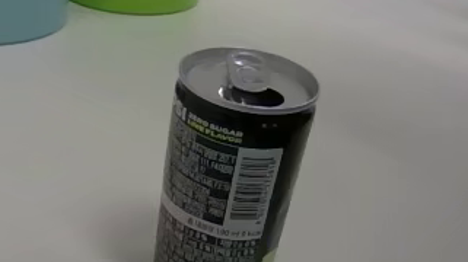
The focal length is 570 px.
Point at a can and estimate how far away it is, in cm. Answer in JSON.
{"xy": [235, 189], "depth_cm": 20.5}
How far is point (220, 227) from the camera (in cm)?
21.5
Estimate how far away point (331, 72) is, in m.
0.50
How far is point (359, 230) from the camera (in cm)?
31.0
